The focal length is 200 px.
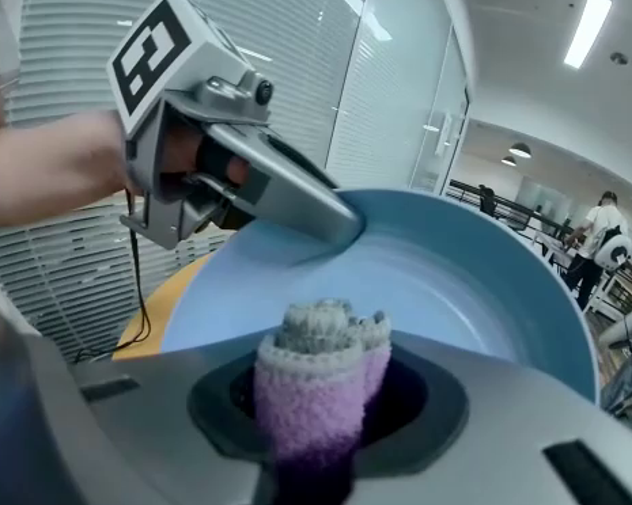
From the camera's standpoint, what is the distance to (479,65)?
1.77m

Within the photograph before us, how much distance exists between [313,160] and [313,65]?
33.9 centimetres

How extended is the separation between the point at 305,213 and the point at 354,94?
83.1 centimetres

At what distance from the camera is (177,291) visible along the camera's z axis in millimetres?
410

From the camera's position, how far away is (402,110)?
970 mm

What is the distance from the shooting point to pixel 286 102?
53.5 cm

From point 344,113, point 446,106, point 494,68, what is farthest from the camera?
point 494,68

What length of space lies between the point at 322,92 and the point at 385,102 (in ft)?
1.45

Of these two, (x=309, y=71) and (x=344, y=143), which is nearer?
(x=309, y=71)

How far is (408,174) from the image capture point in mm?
1459

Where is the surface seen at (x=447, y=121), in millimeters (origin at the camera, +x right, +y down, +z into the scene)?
(1381, -1359, 1630)

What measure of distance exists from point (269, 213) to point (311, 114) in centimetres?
67.5

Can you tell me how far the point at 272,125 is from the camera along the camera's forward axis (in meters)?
0.55

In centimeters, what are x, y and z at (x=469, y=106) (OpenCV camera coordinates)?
(244.0, -228.7, 224.3)

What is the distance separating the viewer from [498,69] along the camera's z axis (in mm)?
1718

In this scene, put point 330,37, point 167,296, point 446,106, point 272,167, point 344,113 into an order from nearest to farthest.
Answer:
point 272,167, point 167,296, point 330,37, point 344,113, point 446,106

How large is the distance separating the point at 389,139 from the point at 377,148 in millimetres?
141

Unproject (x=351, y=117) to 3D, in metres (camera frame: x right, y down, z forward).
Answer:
(0.138, -0.552, 0.721)

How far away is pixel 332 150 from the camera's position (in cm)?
74.6

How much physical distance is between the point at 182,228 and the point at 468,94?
351.4 centimetres

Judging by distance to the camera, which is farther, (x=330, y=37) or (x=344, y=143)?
(x=344, y=143)

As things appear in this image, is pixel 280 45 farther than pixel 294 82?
No

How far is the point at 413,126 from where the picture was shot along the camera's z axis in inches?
45.88
